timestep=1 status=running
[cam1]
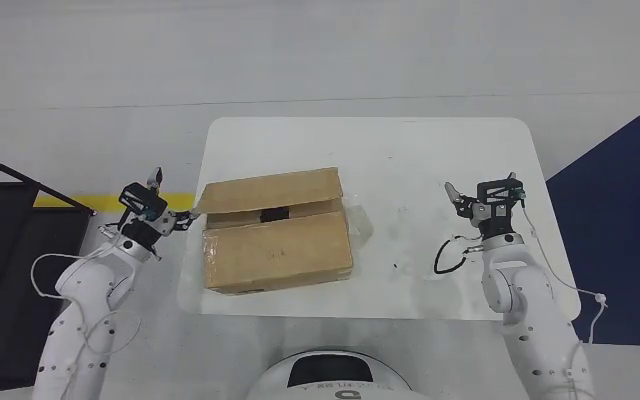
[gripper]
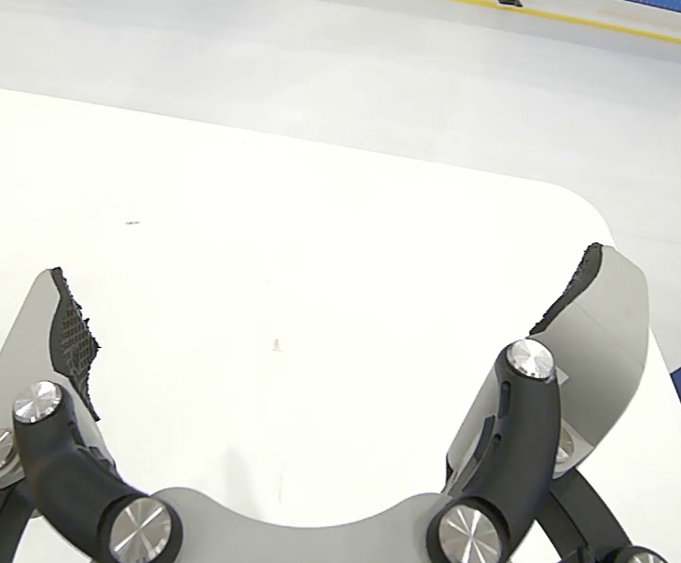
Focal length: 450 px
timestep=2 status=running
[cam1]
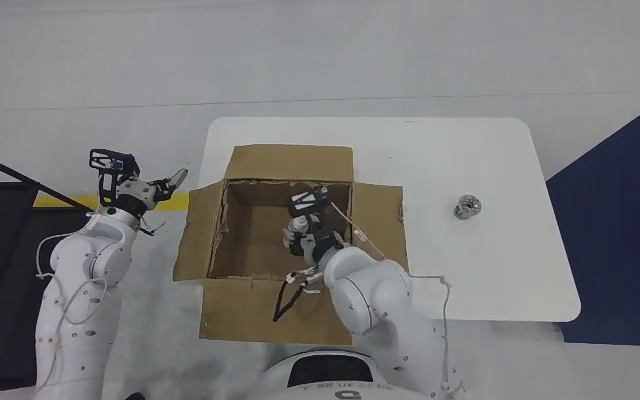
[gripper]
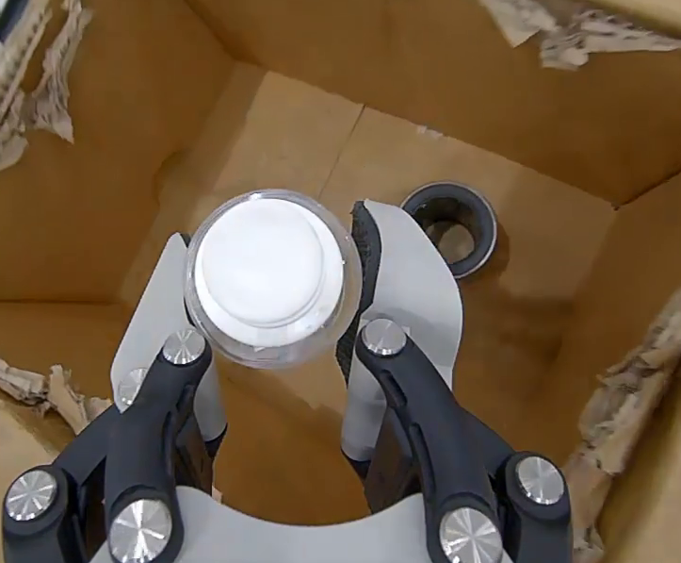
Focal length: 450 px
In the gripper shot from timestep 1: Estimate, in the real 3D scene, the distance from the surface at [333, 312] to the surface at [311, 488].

11.8 cm

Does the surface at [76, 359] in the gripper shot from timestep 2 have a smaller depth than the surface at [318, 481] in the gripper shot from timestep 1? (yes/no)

yes

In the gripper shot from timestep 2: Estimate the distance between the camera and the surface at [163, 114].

29.2 cm

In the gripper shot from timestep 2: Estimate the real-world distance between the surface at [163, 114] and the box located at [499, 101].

21.5 cm

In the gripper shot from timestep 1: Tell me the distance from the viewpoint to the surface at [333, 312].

34.1 cm

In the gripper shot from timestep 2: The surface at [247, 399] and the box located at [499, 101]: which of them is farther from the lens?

the surface at [247, 399]

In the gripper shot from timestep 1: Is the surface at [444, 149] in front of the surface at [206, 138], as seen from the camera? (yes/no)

no

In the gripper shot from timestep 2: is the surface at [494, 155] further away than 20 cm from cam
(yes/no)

yes

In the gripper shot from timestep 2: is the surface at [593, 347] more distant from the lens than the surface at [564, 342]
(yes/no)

no

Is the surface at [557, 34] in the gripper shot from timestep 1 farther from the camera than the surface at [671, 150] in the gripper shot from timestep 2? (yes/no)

yes

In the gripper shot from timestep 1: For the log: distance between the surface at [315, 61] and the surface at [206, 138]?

152.1 cm

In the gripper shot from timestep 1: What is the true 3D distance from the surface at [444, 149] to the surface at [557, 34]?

138.6 cm

